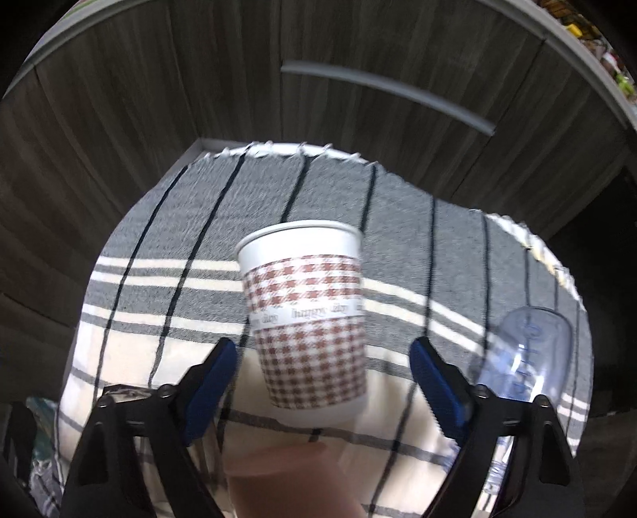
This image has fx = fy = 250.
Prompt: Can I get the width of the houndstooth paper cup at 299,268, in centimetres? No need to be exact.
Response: 5 cm

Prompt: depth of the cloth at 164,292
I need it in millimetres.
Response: 160 mm

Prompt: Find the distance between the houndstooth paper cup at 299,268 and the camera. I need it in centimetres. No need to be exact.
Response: 11 cm

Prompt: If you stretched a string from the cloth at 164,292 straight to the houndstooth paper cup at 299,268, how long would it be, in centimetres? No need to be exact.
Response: 12 cm

